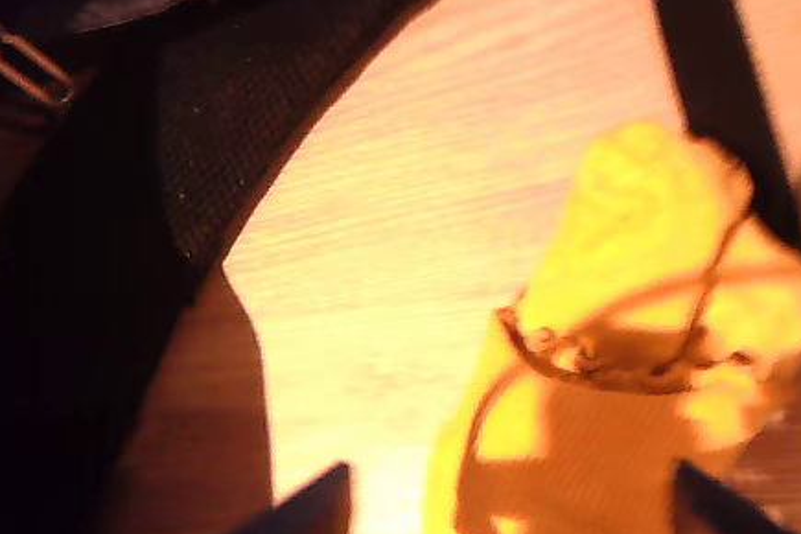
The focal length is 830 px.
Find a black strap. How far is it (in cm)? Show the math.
Position in the image: (717, 81)
Edges: (674, 74), (747, 51)
Size in the image = √((747 − 674)² + (74 − 51)²) = 77 px
Actual size ≈ 2.4 cm
Depth = focal length × actual size / size in the image = 830 × 2.4 / 77 = 25.9 cm
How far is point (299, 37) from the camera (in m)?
0.294
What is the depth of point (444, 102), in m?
0.289
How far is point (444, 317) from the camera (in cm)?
27.3
